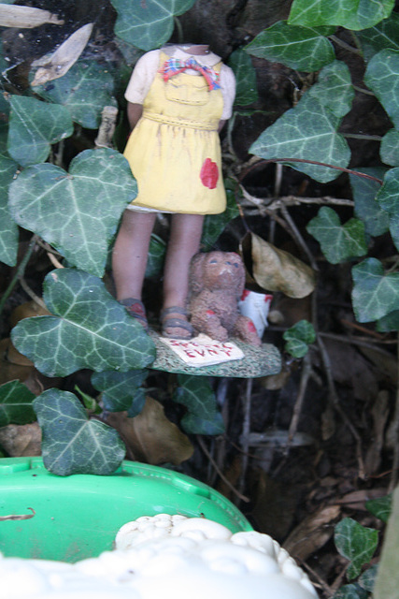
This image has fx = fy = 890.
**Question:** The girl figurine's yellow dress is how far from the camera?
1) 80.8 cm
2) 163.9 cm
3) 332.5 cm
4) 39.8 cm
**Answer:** 4) 39.8 cm

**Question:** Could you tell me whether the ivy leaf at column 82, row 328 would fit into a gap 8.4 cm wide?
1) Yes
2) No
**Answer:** 1) Yes

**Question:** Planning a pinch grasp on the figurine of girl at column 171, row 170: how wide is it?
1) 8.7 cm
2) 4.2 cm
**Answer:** 2) 4.2 cm

